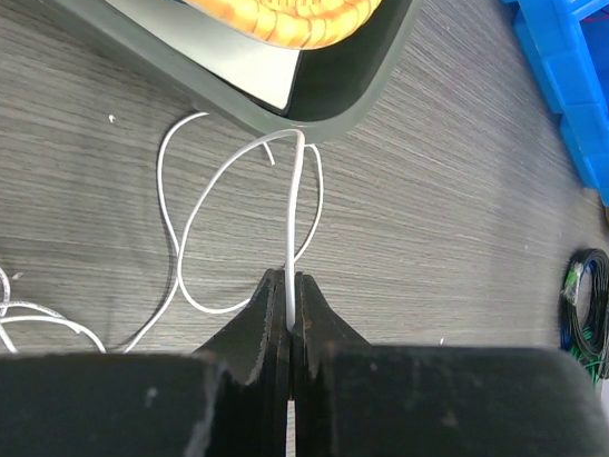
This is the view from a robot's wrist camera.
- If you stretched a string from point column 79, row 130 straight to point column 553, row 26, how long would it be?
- 38.3 centimetres
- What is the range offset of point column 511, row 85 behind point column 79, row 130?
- 23.9 centimetres
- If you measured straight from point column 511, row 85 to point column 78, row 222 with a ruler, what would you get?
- 39.7 centimetres
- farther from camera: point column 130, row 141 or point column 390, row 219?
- point column 390, row 219
